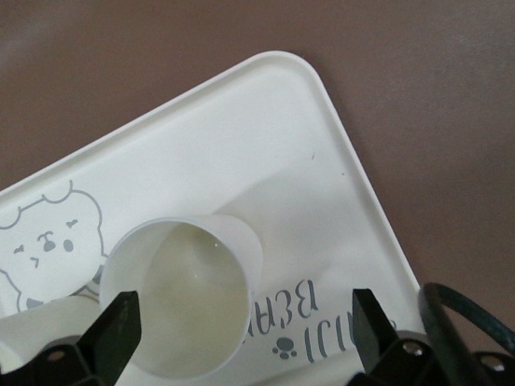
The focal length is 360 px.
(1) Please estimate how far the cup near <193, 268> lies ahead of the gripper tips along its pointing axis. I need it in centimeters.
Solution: 8
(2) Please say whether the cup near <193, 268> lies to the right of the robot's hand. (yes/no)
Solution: No.
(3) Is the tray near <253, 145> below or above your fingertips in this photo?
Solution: Above.
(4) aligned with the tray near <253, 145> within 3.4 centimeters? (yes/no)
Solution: No.
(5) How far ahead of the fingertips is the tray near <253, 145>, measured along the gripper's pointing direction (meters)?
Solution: 0.09
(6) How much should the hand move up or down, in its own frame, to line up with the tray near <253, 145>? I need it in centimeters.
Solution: up 6
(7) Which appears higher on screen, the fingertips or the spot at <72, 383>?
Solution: The fingertips.
